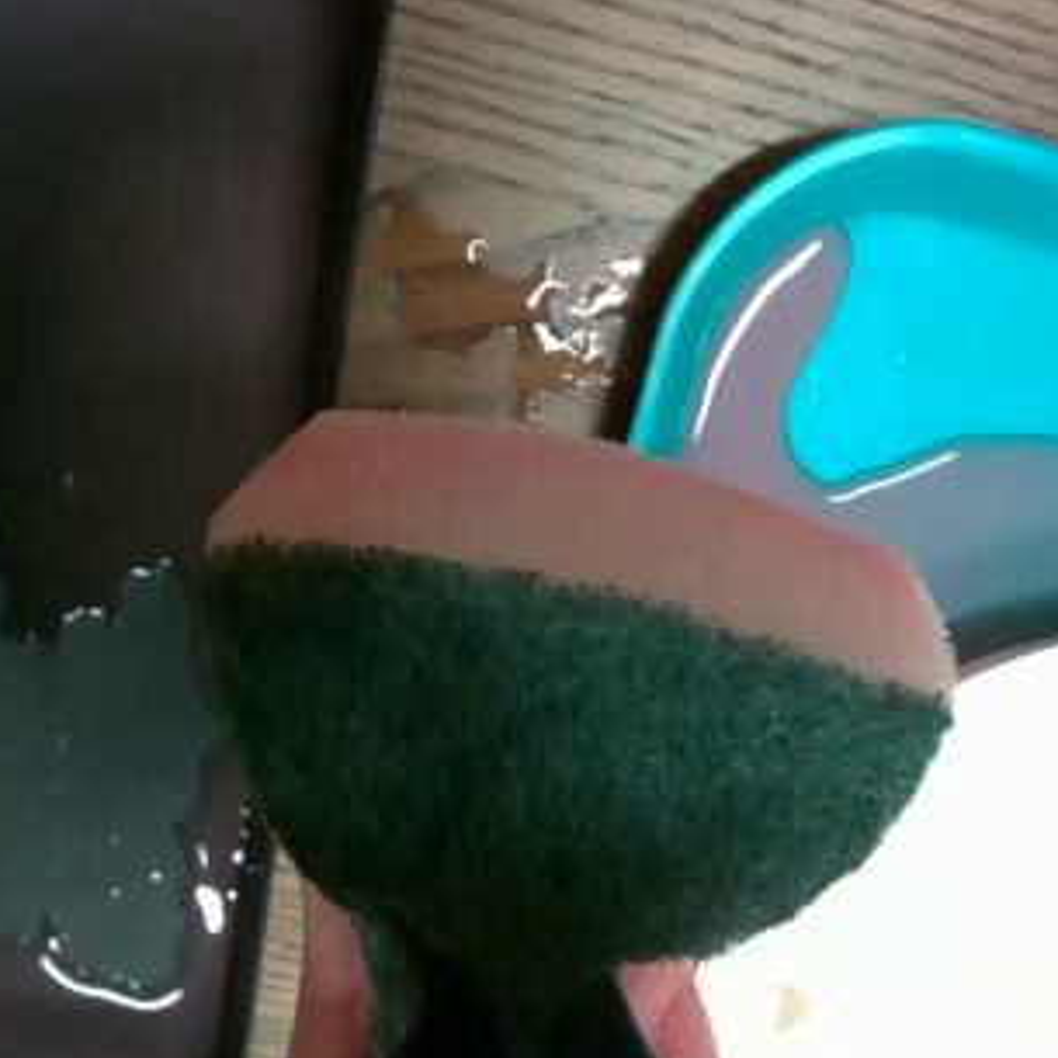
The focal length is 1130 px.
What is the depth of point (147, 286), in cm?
20.9
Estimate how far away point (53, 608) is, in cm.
22.7
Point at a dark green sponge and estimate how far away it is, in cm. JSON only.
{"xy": [574, 775], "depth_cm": 8.1}
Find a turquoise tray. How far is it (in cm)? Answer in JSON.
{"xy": [1045, 400], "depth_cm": 22.7}
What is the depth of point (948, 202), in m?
0.21
